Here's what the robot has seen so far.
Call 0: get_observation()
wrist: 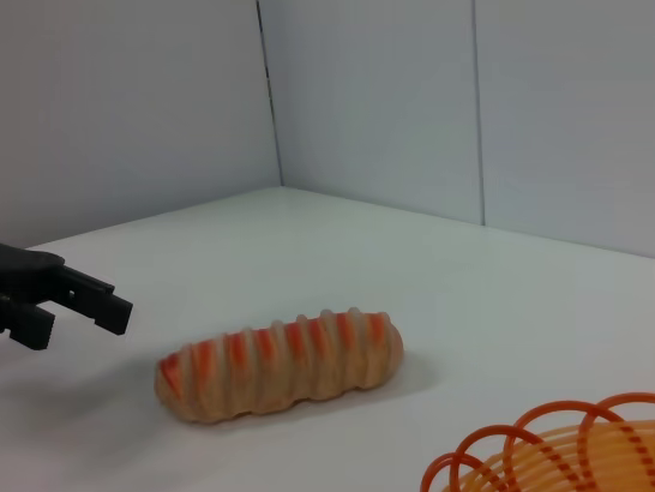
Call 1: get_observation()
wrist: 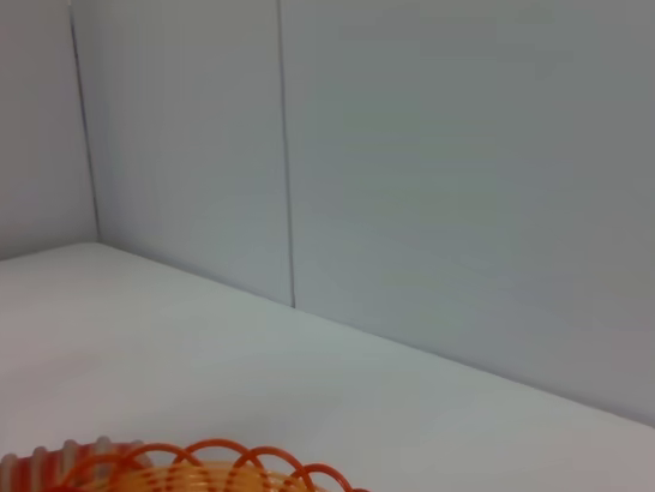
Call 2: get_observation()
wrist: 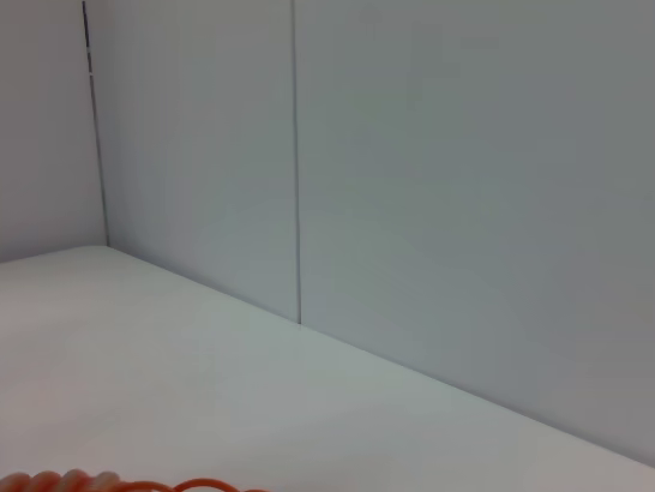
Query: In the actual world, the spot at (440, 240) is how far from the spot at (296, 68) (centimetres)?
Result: 20.1cm.
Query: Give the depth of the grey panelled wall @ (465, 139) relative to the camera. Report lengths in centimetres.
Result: 50.0cm.
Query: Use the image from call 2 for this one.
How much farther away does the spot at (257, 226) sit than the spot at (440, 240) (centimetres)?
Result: 17.5cm.
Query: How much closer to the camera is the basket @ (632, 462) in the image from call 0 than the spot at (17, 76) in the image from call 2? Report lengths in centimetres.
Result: 58.1cm.
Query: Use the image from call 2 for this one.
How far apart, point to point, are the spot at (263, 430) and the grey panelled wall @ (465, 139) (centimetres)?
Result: 24.5cm.
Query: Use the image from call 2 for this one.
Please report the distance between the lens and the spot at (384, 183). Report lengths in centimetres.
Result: 56.9cm.
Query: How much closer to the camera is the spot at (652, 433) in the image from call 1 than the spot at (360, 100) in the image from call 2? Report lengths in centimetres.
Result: 10.6cm.
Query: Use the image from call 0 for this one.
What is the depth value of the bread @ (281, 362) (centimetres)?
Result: 41.8cm.
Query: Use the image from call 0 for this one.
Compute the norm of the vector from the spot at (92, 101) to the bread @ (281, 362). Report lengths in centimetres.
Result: 59.7cm.
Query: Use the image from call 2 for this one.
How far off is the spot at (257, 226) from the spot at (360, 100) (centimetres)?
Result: 19.7cm.
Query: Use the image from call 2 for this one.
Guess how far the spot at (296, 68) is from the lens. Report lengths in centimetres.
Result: 61.8cm.
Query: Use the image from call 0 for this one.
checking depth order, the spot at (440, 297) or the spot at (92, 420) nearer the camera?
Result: The spot at (92, 420).
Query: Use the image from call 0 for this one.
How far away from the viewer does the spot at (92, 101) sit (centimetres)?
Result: 89.8cm.
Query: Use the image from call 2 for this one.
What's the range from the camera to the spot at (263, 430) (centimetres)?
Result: 50.6cm.
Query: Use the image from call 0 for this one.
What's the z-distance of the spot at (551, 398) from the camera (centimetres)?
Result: 39.7cm.
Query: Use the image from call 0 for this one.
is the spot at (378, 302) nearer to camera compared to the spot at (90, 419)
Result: No.
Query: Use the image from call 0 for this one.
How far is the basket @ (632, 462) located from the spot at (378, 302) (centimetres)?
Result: 29.2cm.
